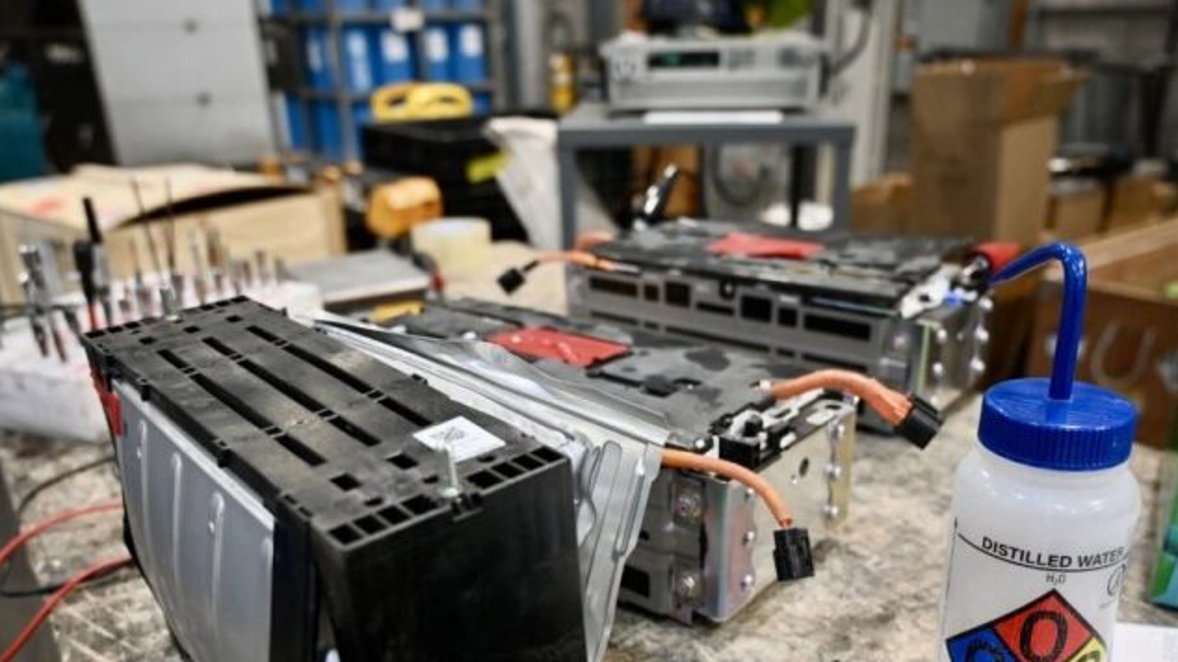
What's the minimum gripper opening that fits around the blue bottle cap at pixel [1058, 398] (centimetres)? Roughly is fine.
7 centimetres.
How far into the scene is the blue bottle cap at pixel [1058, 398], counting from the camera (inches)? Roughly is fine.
19 inches.
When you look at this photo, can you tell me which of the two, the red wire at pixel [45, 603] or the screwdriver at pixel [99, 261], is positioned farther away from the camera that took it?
The screwdriver.
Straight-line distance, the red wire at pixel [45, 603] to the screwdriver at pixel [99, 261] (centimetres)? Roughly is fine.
38 centimetres.
